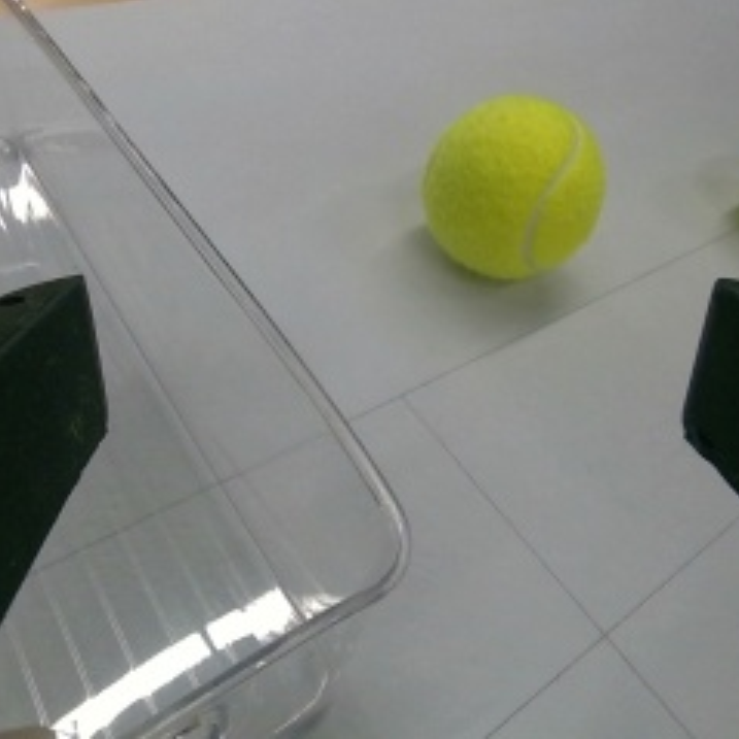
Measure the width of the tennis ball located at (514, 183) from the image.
62 millimeters
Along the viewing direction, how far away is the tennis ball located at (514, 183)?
221 millimeters
